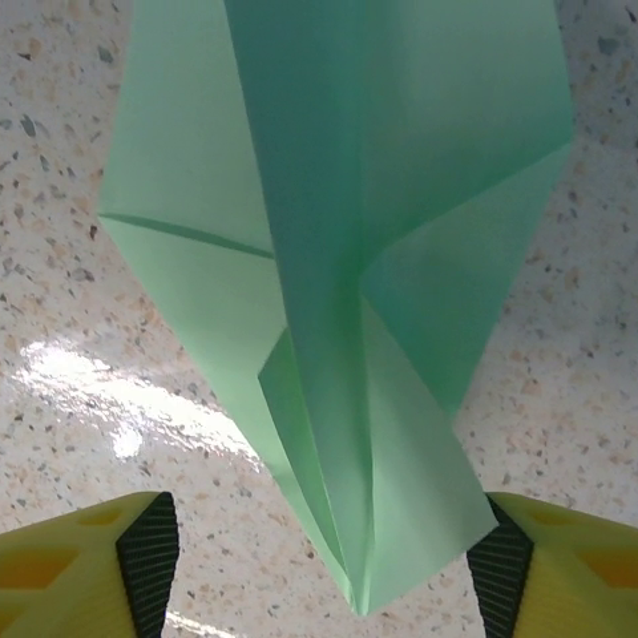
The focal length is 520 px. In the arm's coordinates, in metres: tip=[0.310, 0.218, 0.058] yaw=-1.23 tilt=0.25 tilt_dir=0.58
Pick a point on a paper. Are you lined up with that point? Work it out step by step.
Paper: pixel (331, 172)
Going straight down, the gripper lands at: (331, 412)
Error right in the image ~ 0.001 m
Error up in the image ~ 0.061 m
Image right, in the arm's axes = (cos(yaw), sin(yaw)) = (cos(-1.23), sin(-1.23)) = (0.334, -0.942)
Image up, in the arm's axes = (-sin(yaw), cos(yaw)) = (0.942, 0.334)
Move = error right * image right + error up * image up = 0.001 * (0.334, -0.942) + 0.061 * (0.942, 0.334) = (0.058, 0.019) m
Goal = tip + move = (0.310, 0.218) + (0.058, 0.019) = (0.368, 0.237) m
Length of the move = sqrt(0.058**2 + 0.019**2) = 0.061 m
Lined up (within 0.02 m)? 0.061 >= 0.02, so no
